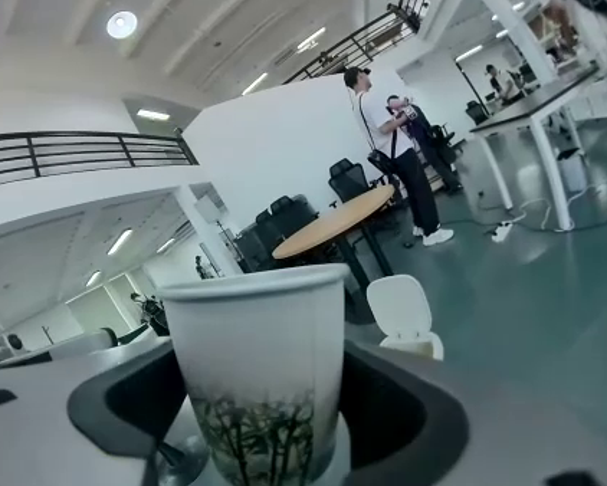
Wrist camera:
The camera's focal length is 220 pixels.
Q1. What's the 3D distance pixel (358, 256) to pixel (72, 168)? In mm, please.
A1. ~3988 mm

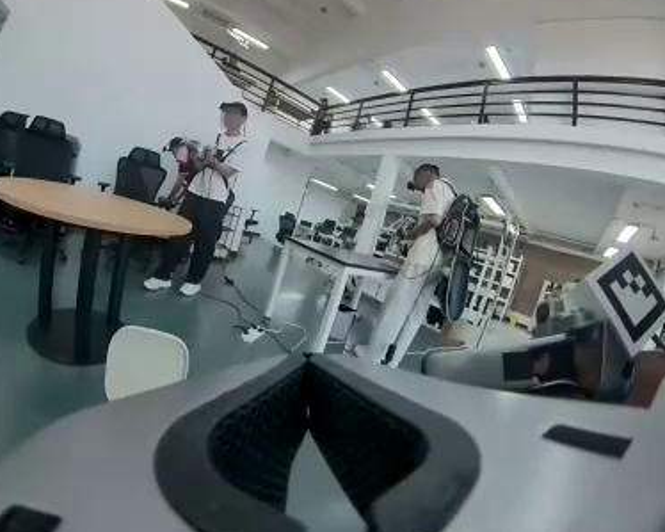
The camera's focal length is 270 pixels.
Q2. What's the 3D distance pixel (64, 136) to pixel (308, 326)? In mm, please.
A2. ~2771 mm

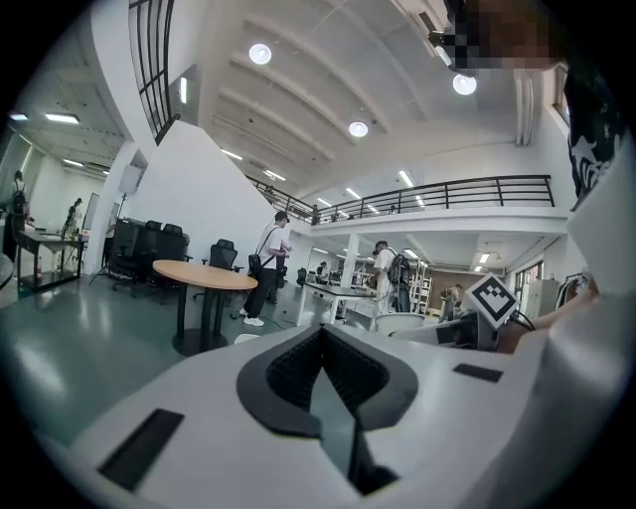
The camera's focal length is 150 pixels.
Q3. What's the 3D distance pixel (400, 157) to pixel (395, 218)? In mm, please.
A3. ~2389 mm

